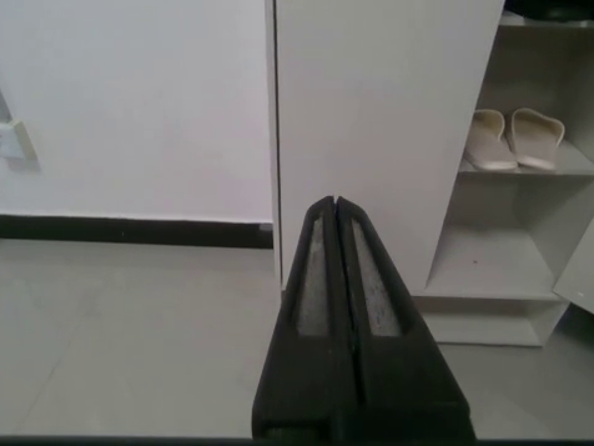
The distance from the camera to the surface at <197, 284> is 961 millimeters.
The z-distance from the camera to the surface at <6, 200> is 1017 millimeters.
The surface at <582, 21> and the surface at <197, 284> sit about 846 millimeters from each other.
